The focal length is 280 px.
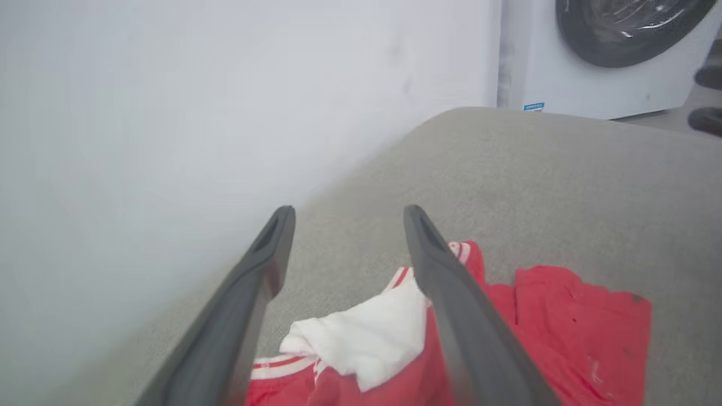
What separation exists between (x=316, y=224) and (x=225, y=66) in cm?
26.6

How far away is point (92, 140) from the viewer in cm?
33.3

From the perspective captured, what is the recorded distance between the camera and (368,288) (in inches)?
10.47

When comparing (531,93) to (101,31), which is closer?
(101,31)

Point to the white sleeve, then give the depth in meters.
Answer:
(366, 338), 0.211 meters

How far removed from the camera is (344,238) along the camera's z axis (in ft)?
1.10

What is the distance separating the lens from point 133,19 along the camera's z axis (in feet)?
1.05

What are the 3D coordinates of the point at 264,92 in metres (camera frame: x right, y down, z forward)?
(-0.150, -0.164, 0.440)

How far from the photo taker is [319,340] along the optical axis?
21.4 centimetres

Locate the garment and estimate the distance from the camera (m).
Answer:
[569, 321], 0.185 m

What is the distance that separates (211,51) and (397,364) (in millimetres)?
438

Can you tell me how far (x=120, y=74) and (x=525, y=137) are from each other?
579mm

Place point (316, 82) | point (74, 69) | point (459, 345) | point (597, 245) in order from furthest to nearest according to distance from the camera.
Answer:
point (316, 82)
point (74, 69)
point (597, 245)
point (459, 345)

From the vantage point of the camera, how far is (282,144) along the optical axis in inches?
19.11

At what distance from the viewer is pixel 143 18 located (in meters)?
0.33

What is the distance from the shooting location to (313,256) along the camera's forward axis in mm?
322

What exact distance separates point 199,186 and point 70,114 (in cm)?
17.1

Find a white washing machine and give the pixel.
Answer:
(610, 56)

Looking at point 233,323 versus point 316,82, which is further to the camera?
point 316,82

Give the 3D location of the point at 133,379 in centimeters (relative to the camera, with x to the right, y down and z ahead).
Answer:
(-20.8, 17.1, 24.4)
